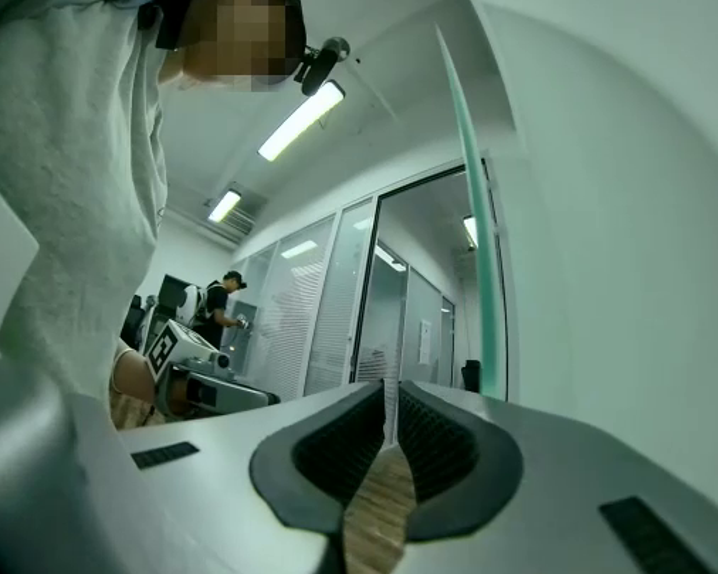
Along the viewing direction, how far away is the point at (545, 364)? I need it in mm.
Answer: 579 mm
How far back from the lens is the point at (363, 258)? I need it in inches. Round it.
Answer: 58 in
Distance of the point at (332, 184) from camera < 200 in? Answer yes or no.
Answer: Yes
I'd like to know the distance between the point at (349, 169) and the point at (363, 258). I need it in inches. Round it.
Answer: 49 in
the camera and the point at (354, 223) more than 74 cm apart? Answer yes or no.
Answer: Yes
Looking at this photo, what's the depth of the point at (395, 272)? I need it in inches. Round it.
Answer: 98 in
